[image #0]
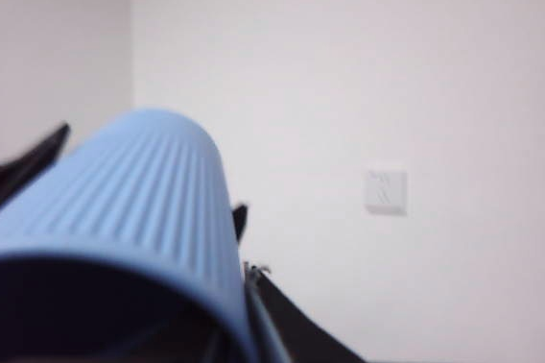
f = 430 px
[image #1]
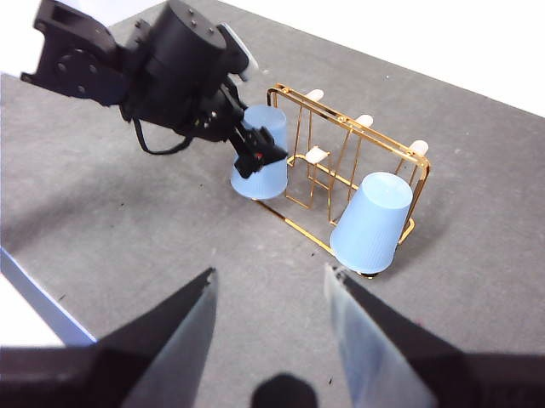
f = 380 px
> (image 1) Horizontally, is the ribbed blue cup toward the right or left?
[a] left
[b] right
[b]
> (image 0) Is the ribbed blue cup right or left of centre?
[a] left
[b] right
[a]
